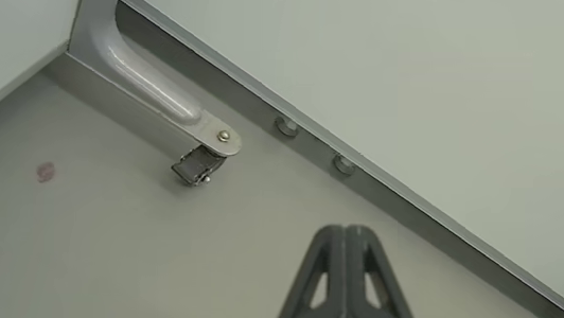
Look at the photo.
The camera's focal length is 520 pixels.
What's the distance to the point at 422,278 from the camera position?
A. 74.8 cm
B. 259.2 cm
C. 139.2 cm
A
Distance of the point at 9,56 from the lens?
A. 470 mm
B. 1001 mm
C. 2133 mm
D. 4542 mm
A
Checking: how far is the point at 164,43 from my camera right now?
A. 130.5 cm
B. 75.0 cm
B
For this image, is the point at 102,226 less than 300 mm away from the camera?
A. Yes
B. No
B
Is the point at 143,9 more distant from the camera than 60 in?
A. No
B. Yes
A
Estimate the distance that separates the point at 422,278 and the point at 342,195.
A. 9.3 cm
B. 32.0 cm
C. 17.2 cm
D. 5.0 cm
C
